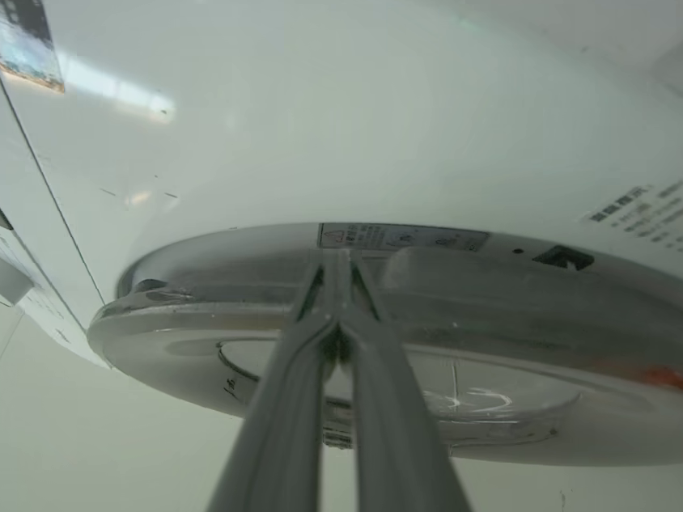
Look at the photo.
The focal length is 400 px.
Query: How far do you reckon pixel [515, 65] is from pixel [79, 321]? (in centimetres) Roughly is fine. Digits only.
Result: 37
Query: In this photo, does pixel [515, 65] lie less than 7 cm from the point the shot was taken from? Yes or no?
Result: No.
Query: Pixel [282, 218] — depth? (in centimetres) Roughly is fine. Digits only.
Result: 17
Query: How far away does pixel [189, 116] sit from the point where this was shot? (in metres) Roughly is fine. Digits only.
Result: 0.13
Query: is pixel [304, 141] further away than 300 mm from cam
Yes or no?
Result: No.
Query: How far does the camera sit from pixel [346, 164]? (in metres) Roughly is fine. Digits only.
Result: 0.14
